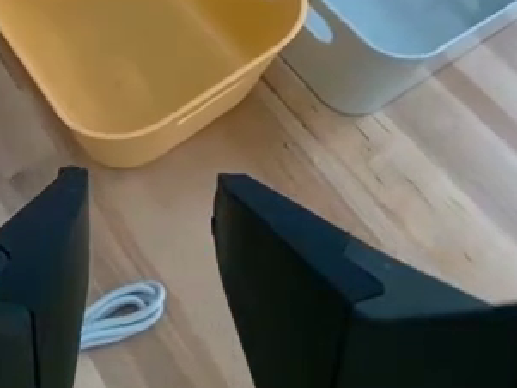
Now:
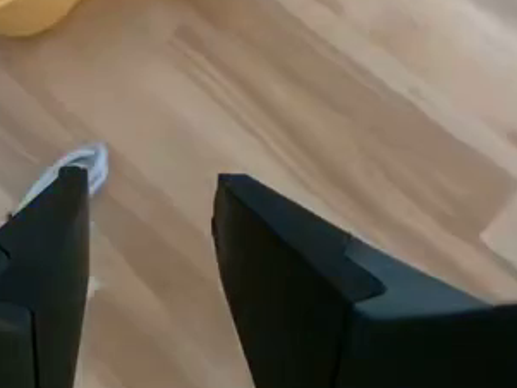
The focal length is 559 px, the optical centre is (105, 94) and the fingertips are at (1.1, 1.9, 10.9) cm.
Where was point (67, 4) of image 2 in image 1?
[163, 150]
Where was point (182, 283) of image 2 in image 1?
out of view
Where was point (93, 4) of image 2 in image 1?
[180, 155]
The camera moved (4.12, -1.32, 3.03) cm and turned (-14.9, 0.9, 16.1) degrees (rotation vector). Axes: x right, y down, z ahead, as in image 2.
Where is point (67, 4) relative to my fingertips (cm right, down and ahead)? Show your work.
Same point in image 1: (163, 150)
Lens distortion: small
Without the rotation = (163, 150) rotated by (14.9, -0.9, -16.1) degrees = (148, -12)
Parallax in x = 148 − 67 = 81 px
Pixels from centre = 148 − 105 = 43 px
Depth = (focal length × move right − pixels from centre × move ahead) ÷ parallax = (559 × 4.12 − 43 × 3.03) ÷ 81 = (2303.08 − 130.29) ÷ 81 = 2172.79 ÷ 81 = 26.8 cm
Right of the camera = (x − centre x) × depth ÷ focal length = (67 − 105) × 26.8 ÷ 559 = -1.8 cm
Down from the camera = (y − centre y) × depth ÷ focal length = (4 − 94) × 26.8 ÷ 559 = -4.3 cm
Offset = (right, down, depth) − fingertips = (-1.8, -4.3, 26.8) − (1.1, 1.9, 10.9) = (-2.9, -6.2, 15.9) cm
Between the fingers? no
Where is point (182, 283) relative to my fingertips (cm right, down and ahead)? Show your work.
Same point in image 1: out of view, so can't triangulate
Depth by eye ≈ 25.8 cm
Right of the camera = (x − centre x) × depth ÷ focal length = (182 − 105) × 25.8 ÷ 559 = 3.6 cm
Down from the camera = (y − centre y) × depth ÷ focal length = (283 − 94) × 25.8 ÷ 559 = 8.7 cm
Offset = (right, down, depth) − fingertips = (3.6, 8.7, 25.8) − (1.1, 1.9, 10.9) = (2.5, 6.8, 14.9) cm
Between the fingers? no
